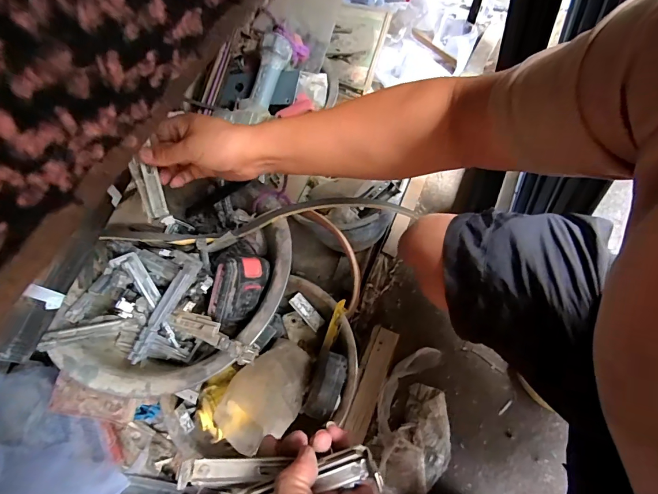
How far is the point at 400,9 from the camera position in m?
1.059

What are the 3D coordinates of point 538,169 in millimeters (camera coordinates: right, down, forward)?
(185, -69, 321)

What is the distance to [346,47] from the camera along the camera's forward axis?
0.862 m

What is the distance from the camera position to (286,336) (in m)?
0.781

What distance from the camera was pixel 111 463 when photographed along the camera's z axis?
63.9 cm

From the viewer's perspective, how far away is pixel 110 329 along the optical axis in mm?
529

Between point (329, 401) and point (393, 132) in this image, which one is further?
point (329, 401)

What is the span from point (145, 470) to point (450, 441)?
1.966ft

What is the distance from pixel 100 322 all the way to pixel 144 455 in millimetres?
342

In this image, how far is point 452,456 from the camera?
0.733 meters

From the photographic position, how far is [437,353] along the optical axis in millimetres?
797

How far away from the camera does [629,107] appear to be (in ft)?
0.701

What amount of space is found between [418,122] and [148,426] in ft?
2.512

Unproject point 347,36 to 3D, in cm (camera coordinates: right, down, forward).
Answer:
(4.4, -51.1, 88.0)

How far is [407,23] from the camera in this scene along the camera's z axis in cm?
114.1

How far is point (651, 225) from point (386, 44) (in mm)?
1075

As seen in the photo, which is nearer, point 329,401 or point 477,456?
point 329,401

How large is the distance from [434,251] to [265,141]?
1.089 ft

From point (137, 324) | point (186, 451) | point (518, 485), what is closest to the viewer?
point (137, 324)

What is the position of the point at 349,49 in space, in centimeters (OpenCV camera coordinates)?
(4.8, -46.7, 85.7)

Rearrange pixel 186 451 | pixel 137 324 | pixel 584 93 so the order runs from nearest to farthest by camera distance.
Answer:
pixel 584 93 → pixel 137 324 → pixel 186 451

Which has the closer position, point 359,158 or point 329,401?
point 359,158

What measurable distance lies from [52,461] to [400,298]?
0.719 m
